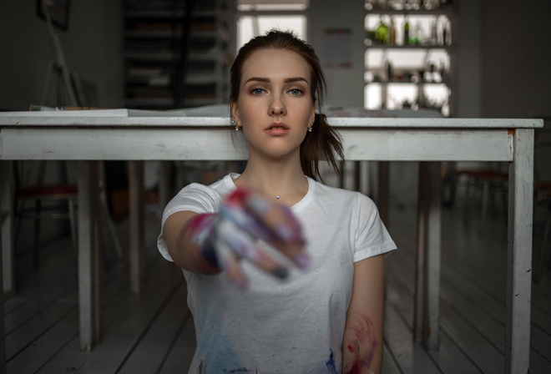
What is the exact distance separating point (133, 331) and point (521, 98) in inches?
165

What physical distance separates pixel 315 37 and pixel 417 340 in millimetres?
4655

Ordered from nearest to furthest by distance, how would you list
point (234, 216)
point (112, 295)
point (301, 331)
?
1. point (234, 216)
2. point (301, 331)
3. point (112, 295)

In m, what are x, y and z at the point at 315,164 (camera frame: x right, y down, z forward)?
(0.09, -0.05, 0.97)

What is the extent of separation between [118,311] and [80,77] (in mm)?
2381

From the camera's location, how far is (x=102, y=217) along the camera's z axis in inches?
111

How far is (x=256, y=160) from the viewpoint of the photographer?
0.84 m

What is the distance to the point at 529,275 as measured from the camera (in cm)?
91

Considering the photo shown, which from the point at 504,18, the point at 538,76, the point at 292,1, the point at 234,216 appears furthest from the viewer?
the point at 292,1

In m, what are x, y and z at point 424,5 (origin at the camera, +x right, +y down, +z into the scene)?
(1.82, -2.22, 5.43)

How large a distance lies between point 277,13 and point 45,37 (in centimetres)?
338

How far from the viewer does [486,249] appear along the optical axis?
276 cm

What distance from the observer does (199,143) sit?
3.08 feet

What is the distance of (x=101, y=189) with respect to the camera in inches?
91.4

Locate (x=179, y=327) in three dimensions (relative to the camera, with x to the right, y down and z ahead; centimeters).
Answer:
(-32, 48, 150)

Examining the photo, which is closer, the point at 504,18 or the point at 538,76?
the point at 538,76

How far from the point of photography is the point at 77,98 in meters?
2.59

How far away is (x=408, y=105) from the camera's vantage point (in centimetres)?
498

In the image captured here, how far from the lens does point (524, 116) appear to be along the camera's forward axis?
4.09 m

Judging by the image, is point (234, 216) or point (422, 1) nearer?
point (234, 216)

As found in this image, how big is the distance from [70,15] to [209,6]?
156 centimetres

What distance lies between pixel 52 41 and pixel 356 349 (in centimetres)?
237

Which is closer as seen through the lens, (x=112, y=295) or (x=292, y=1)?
(x=112, y=295)
